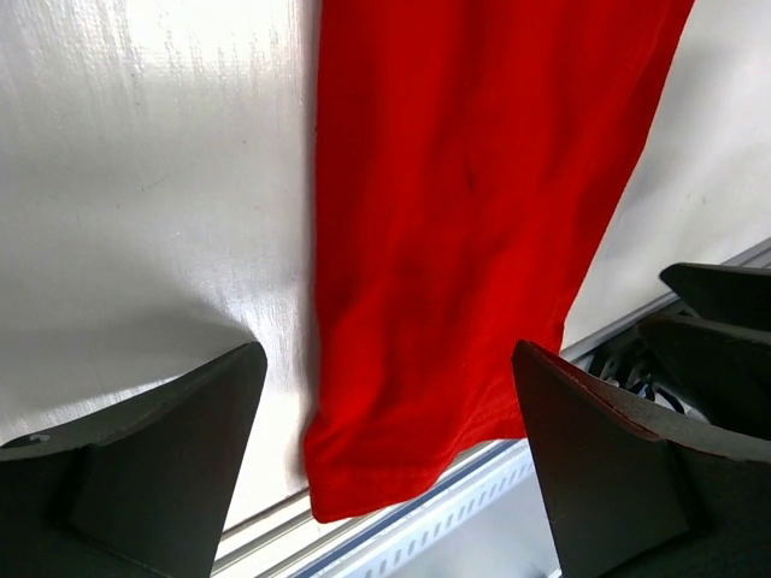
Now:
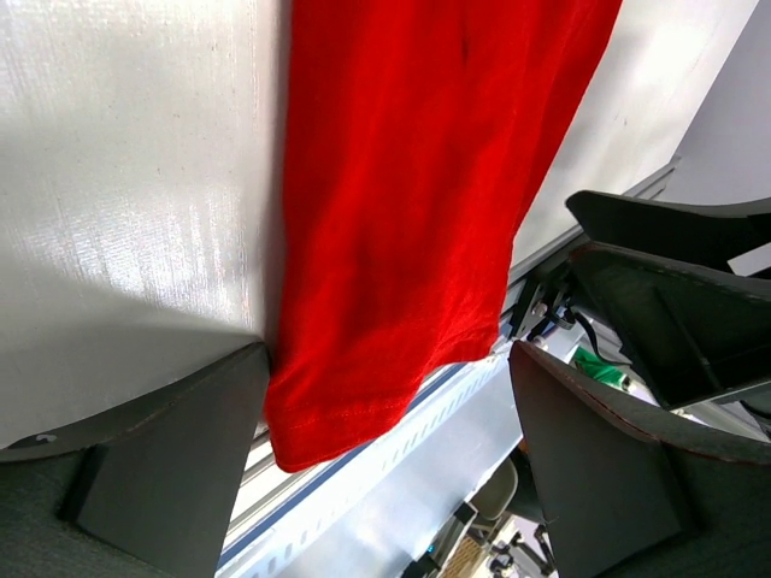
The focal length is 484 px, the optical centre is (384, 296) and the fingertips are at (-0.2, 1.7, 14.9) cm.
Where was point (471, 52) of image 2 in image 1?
[477, 183]
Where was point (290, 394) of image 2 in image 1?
[325, 452]
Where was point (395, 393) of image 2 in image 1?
[421, 463]
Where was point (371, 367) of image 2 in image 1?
[398, 438]
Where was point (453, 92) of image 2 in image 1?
[462, 213]
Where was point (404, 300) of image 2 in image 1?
[427, 382]
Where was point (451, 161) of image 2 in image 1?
[466, 267]
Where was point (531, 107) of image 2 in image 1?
[554, 212]
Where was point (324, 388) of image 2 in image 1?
[355, 451]
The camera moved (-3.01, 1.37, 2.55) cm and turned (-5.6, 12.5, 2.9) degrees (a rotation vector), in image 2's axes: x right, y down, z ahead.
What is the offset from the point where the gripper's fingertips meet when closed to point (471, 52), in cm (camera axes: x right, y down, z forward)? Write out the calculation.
Same point in image 1: (477, 183)
Lens distortion: small
With the camera's turn undone = (477, 183) rotated by (5.6, -12.5, -2.9) degrees = (364, 132)
Shift in x = 364 - 471 = -107 px
Pixels from centre = 364 - 384 = -20 px
Depth = (focal length × move right - pixels from centre × move ahead) / shift = (484 × (-3.01) - (-20) × 2.55) / (-107) = (-1456.84 - (-51)) / (-107) = -1405.84 / (-107) = 13.1 cm
Right of the camera = (x - centre x) × depth / focal length = (471 - 384) × 13.1 / 484 = 2.4 cm
Down from the camera = (y - centre y) × depth / focal length = (52 - 296) × 13.1 / 484 = -6.6 cm
Offset = (right, down, depth) - fingertips = (2.4, -6.6, 13.1) - (-0.2, 1.7, 14.9) = (2.6, -8.3, -1.8) cm
Between the fingers? no
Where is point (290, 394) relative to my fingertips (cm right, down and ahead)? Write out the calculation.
Same point in image 1: (325, 452)
Lens distortion: small
With the camera's turn undone = (325, 452) rotated by (5.6, -12.5, -2.9) degrees = (223, 413)
Shift in x = 223 - 290 = -67 px
Pixels from centre = 223 - 384 = -161 px
Depth = (focal length × move right - pixels from centre × move ahead) / shift = (484 × (-3.01) - (-161) × 2.55) / (-67) = (-1456.84 - (-410.55)) / (-67) = -1046.29 / (-67) = 15.6 cm
Right of the camera = (x - centre x) × depth / focal length = (290 - 384) × 15.6 / 484 = -3.0 cm
Down from the camera = (y - centre y) × depth / focal length = (394 - 296) × 15.6 / 484 = 3.2 cm
Offset = (right, down, depth) - fingertips = (-3.0, 3.2, 15.6) - (-0.2, 1.7, 14.9) = (-2.8, 1.5, 0.7) cm
Between the fingers? maybe
